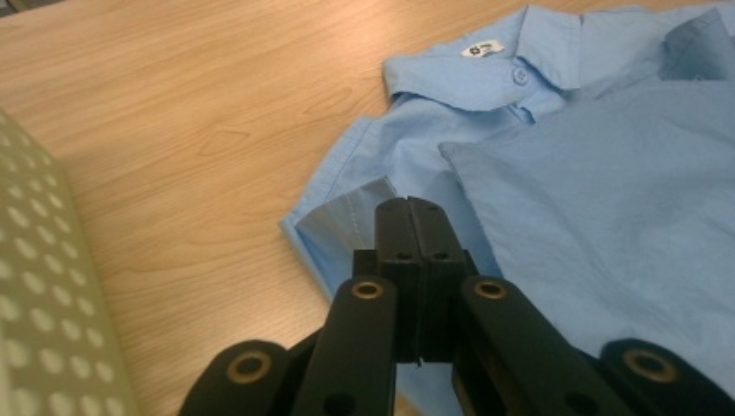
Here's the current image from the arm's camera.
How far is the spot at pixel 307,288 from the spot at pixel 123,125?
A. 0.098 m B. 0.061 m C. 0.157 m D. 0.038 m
C
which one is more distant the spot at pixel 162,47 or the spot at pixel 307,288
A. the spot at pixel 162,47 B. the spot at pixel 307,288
A
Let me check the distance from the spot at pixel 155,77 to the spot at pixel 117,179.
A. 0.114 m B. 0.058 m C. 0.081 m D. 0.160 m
C
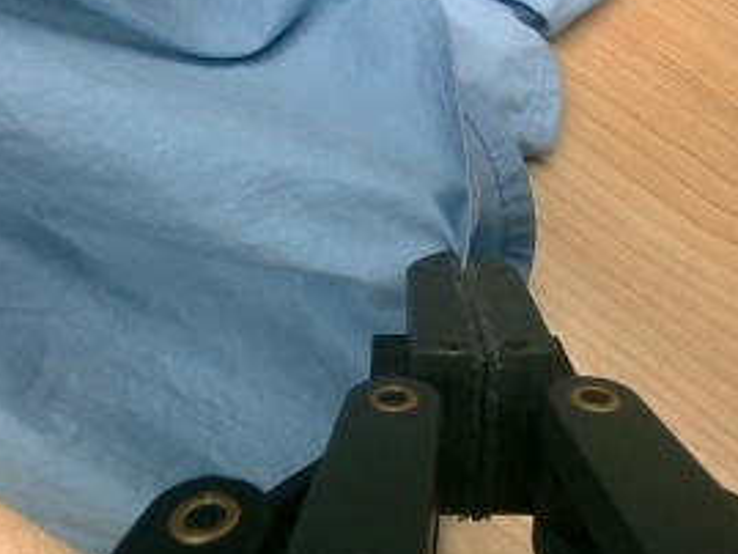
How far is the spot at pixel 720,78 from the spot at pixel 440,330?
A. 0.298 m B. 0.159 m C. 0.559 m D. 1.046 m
B
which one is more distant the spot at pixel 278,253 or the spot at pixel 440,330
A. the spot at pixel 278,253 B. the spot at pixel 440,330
A
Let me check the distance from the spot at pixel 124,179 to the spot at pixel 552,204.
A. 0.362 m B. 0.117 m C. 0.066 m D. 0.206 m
B
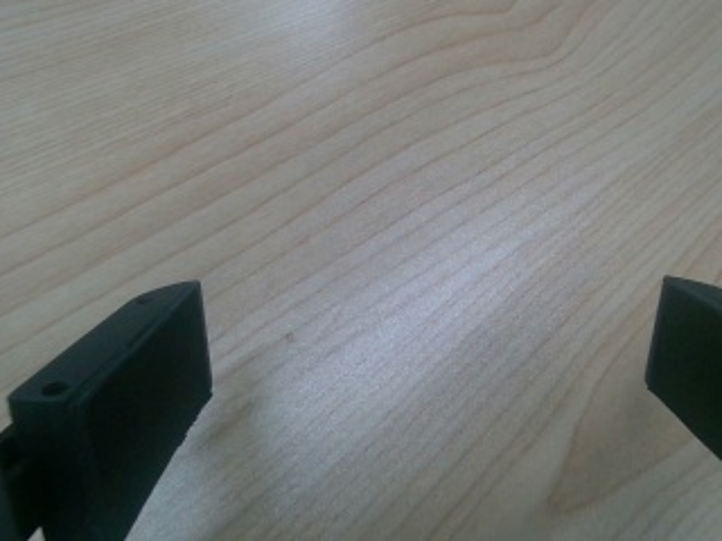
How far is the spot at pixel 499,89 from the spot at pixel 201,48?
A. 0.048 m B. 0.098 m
B
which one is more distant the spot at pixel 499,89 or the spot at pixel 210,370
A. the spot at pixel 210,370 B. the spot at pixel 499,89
B
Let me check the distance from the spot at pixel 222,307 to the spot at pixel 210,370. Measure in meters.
0.016 m.
